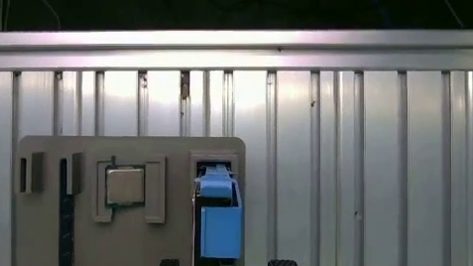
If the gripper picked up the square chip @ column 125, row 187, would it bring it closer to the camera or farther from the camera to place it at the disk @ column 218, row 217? Closer.
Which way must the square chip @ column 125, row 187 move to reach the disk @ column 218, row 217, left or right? Right.
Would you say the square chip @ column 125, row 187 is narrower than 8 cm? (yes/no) Yes.
